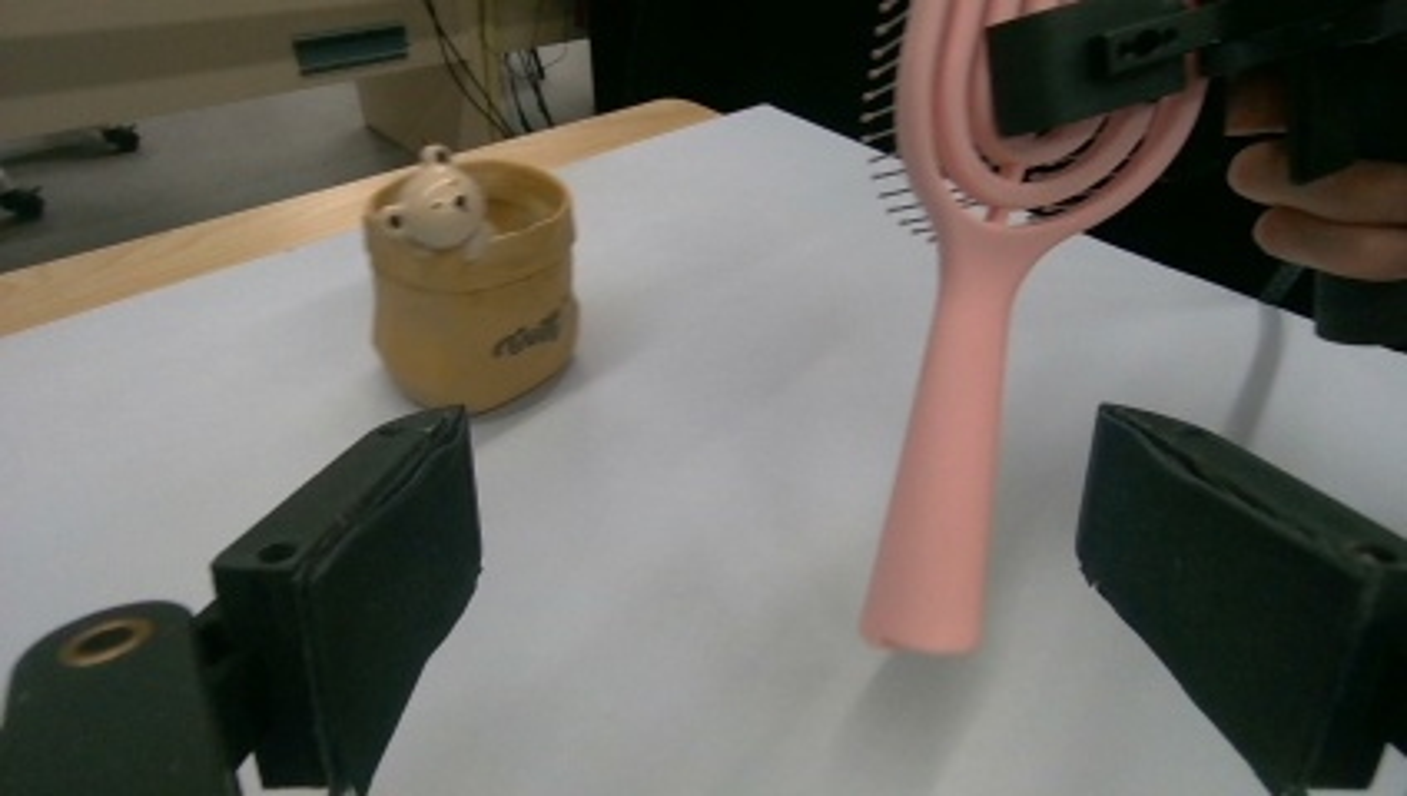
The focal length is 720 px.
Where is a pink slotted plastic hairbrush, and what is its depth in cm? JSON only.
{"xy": [1013, 190], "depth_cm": 16.3}
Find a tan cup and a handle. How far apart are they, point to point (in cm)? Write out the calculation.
Tan cup: pixel (476, 316), depth ≈ 26.6 cm
Handle: pixel (920, 618), depth ≈ 16.8 cm
Gap in the image plane ≈ 15.8 cm
Depth gap = 26.6 - 16.8 = 9.8 cm
Distance = √(gap in the image plane² + depth gap²) = √(15.8² + 9.8²) = 18.6 cm
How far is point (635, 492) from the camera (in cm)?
27.5
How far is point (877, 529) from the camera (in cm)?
27.3
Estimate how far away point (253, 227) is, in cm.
42.8
